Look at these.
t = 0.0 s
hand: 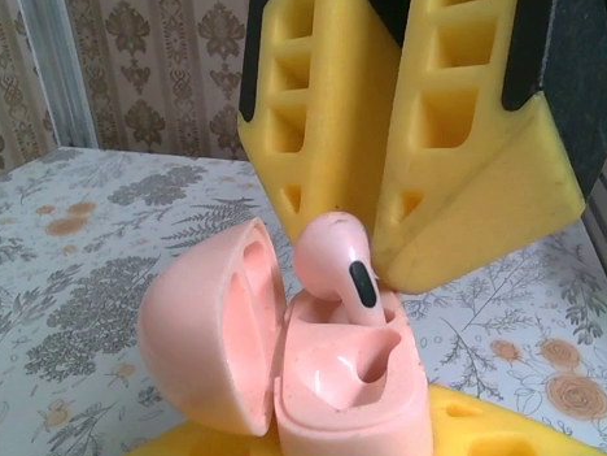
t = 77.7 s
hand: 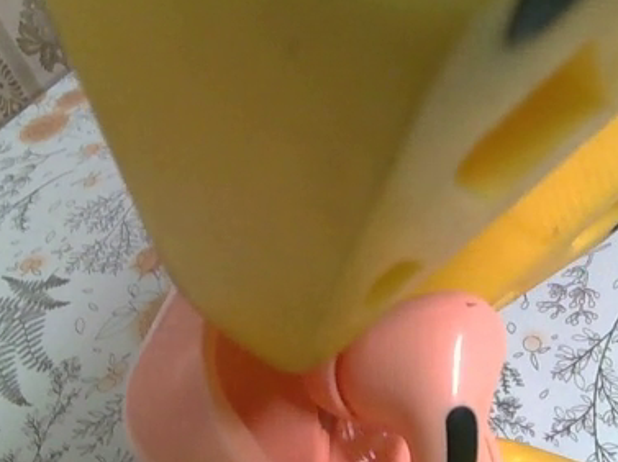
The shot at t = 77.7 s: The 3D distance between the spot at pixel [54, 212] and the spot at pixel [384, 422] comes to 44.6 centimeters.
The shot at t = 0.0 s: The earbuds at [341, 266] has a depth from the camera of 8.2 centimeters.
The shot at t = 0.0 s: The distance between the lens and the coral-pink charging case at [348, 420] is 5.9 centimeters.
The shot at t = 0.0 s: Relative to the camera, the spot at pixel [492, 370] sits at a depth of 33.5 centimeters.
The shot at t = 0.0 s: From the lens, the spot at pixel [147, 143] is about 81.2 centimeters away.
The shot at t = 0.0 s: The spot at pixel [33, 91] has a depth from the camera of 76.1 centimeters.
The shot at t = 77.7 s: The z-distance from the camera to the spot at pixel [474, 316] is 6.2 centimeters.
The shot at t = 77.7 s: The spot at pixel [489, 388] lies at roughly 6.2 centimeters from the camera.
